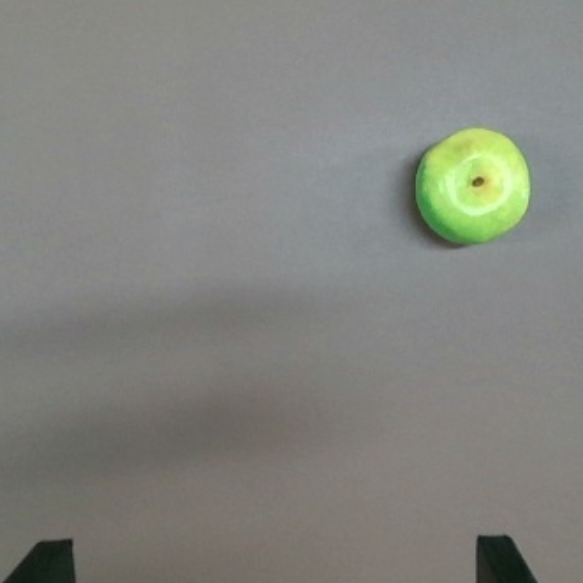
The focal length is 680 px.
Relative to the jaws, the side-to-side position of the round green apple near column 471, row 180 is 11.6 centimetres to the right.
The approach depth from the fingertips to the round green apple near column 471, row 180 is about 31.6 centimetres.
